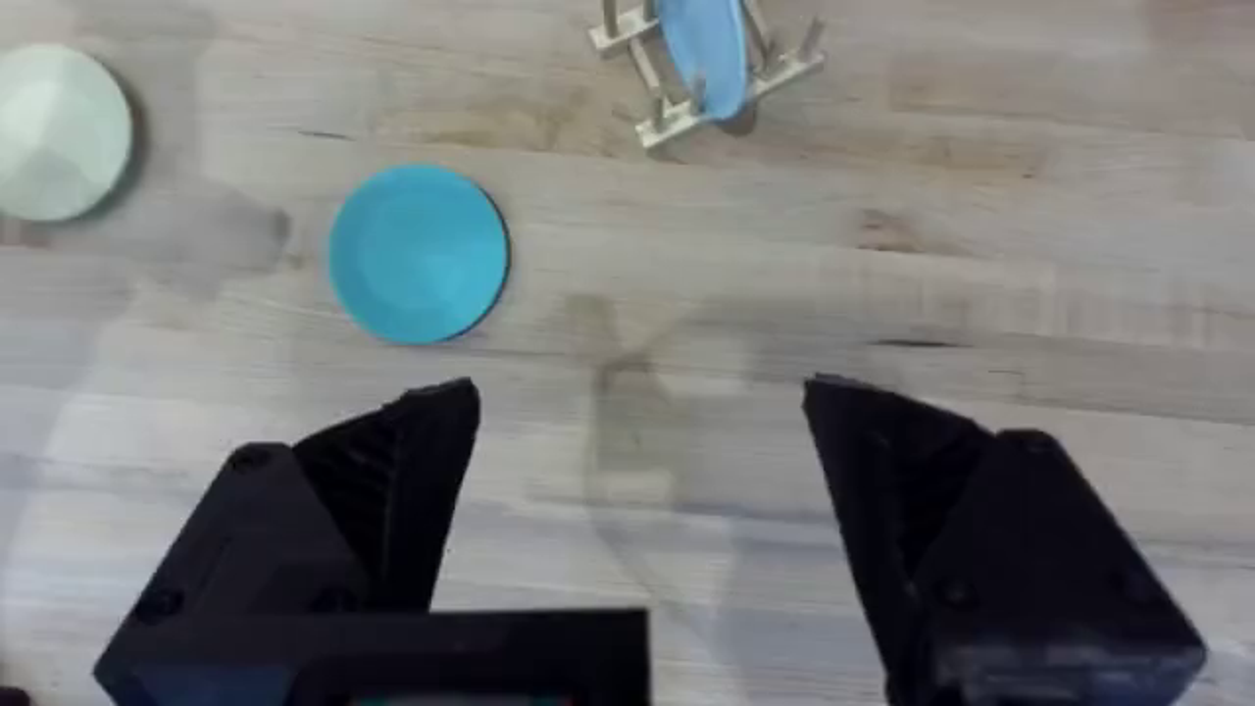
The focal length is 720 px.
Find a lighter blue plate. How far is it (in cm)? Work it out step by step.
Position in the image: (420, 244)
Edges: (330, 254), (508, 254)
Size in pixels = 508 − 330 = 178 px
True size ≈ 11.6 cm
Depth = focal length × true size / size in pixels = 720 × 11.6 / 178 = 46.9 cm
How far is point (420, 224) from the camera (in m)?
0.46
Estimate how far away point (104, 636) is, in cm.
46.7
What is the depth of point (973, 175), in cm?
46.3
